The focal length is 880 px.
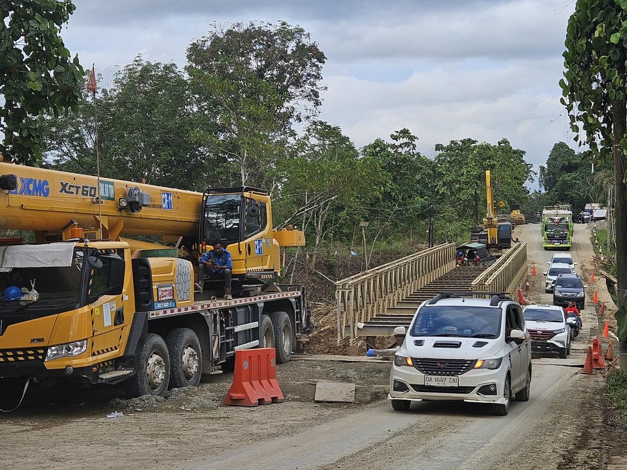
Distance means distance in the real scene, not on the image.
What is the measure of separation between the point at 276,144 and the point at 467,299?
68.2 feet

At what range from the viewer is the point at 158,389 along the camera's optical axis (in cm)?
1485

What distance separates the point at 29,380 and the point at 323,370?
25.3 ft

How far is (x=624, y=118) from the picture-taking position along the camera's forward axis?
50.5 ft

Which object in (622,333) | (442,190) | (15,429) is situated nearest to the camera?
(15,429)

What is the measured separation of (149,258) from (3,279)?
2414 millimetres

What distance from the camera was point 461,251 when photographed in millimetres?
47475

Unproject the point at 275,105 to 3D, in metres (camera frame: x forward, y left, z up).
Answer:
(37.14, 1.61, 5.48)

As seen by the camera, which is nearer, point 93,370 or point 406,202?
point 93,370

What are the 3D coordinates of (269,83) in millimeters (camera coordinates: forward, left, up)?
(42454, 2118, 7299)

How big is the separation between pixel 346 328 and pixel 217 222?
7606 mm

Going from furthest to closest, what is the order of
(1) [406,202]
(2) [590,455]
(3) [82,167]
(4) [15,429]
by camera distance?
(1) [406,202] → (3) [82,167] → (4) [15,429] → (2) [590,455]

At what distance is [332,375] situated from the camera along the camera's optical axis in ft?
61.1

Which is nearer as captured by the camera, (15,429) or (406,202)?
(15,429)

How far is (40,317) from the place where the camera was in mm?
12601

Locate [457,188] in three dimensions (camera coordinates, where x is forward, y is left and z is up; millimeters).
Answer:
(71234, -11743, 3823)

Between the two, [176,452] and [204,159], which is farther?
[204,159]

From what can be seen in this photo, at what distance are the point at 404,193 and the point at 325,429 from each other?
45041mm

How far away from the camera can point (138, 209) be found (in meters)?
15.9

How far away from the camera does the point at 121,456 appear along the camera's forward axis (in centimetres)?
997

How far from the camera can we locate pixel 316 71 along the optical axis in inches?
1849

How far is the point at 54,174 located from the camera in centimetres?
1373

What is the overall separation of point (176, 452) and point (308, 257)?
30955mm
